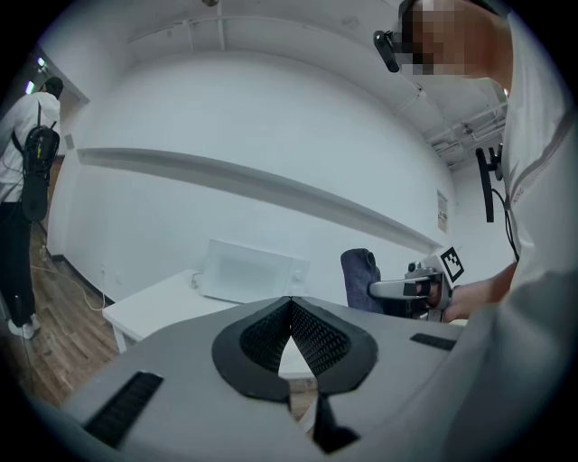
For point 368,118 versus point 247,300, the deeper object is point 368,118.
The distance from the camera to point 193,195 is 35.5 inches.
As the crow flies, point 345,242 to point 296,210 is 19.8 inches.
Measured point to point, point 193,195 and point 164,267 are 24.4 inches apart.
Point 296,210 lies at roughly 41.5 inches from the camera.
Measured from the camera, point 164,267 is 32.7 inches away.
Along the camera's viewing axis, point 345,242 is 44.3 inches out.
